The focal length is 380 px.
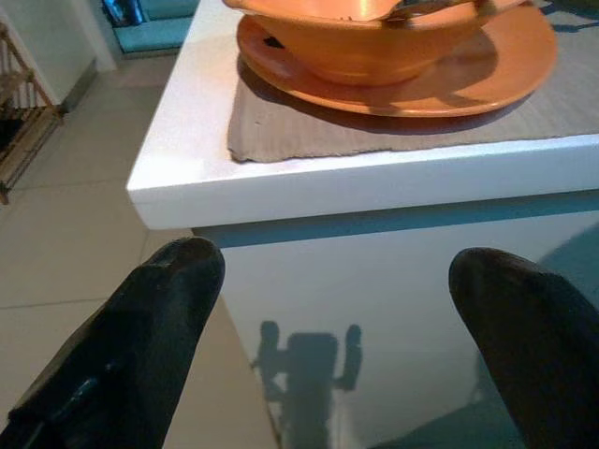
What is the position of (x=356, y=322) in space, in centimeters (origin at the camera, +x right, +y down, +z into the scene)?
(5.0, 9.1, 35.6)

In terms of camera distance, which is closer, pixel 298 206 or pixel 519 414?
pixel 519 414

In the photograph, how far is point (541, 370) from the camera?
0.222ft

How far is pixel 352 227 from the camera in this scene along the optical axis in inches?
9.75

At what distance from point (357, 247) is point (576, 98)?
0.16 m

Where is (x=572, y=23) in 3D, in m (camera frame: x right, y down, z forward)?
(0.216, -0.161, 0.303)

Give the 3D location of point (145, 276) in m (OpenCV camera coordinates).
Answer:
(-0.031, 0.010, 0.075)

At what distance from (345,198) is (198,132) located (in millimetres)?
96

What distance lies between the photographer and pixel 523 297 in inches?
2.91

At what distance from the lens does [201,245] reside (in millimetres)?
95

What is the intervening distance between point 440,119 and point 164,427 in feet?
0.67

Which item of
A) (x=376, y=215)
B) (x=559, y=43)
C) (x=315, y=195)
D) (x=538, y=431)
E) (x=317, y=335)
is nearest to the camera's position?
(x=538, y=431)

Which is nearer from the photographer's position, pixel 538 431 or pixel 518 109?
pixel 538 431

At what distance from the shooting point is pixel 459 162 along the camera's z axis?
19.9cm

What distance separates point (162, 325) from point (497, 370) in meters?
0.07

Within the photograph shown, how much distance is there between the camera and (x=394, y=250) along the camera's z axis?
26.8 cm

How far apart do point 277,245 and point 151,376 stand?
0.631 ft

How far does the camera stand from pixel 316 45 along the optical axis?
0.643 ft

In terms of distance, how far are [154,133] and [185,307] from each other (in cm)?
17.7

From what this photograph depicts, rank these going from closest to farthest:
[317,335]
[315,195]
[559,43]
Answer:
[315,195] < [559,43] < [317,335]

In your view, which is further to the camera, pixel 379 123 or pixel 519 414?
pixel 379 123

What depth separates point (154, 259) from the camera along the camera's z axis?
0.08 m

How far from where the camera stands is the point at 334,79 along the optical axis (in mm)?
235
